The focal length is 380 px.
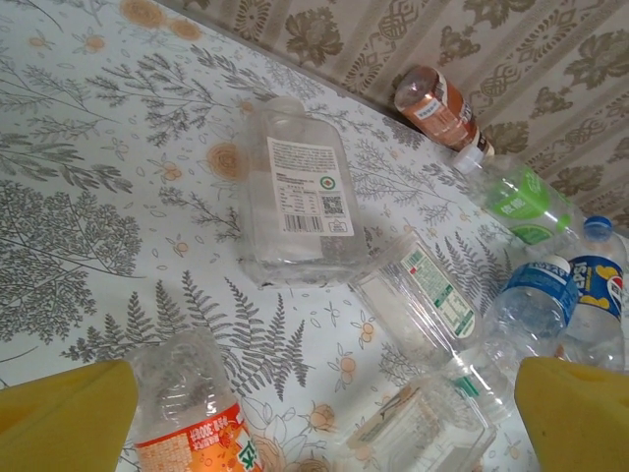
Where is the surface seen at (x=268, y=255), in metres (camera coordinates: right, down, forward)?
(-0.033, 0.013, 0.259)

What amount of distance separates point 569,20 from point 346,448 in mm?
445

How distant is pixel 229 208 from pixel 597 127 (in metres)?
0.462

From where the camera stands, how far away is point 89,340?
0.236m

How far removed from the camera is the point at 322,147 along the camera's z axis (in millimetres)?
317

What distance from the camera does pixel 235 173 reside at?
0.334 metres

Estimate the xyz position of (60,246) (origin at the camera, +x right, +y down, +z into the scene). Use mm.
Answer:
(-171, 6, 252)

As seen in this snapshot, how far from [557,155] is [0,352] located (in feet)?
2.021

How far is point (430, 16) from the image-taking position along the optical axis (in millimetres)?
394

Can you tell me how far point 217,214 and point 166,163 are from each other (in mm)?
59

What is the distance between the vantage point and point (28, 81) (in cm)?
29.1

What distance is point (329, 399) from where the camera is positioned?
0.283 meters

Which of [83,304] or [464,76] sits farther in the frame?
[464,76]

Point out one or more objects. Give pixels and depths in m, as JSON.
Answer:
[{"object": "half-seen orange-labelled bottle", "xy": [192, 423], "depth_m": 0.191}]

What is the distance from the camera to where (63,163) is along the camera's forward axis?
27.6 centimetres

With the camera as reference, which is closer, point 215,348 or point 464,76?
point 215,348

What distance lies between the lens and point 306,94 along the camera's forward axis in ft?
1.366

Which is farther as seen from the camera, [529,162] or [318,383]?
[529,162]
